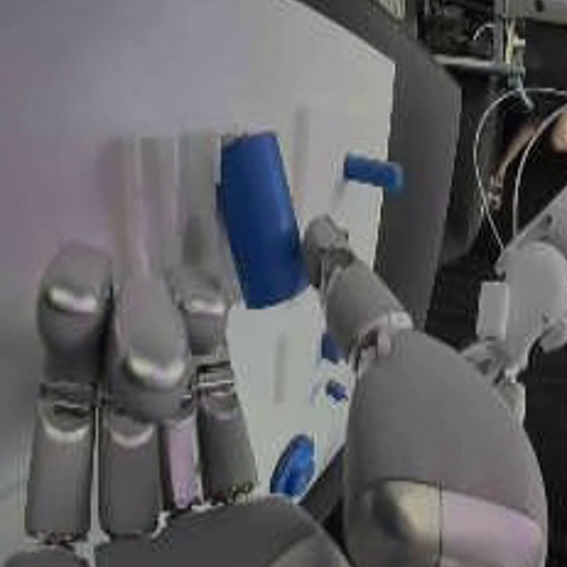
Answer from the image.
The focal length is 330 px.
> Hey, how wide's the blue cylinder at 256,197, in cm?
3.0 cm, roughly.
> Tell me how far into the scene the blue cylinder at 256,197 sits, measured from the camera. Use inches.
Approximately 5.4 in.
